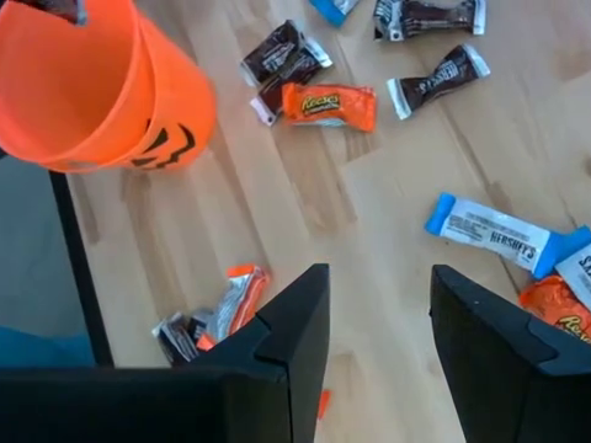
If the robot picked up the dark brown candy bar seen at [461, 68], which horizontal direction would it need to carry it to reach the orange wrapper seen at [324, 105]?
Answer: left
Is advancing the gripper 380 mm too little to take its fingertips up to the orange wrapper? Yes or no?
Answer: no
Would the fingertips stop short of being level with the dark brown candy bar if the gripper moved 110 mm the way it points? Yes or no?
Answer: yes
